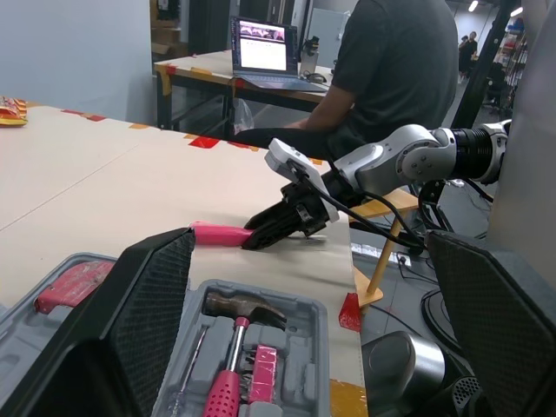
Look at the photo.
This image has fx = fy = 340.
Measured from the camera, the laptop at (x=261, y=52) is 1.479 metres away.
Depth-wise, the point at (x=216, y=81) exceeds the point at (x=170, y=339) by 1.328 metres.
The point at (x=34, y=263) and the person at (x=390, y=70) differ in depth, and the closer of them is the point at (x=34, y=263).
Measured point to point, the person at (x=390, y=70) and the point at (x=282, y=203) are 0.689 metres apart.
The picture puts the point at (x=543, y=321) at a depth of 0.060 metres.
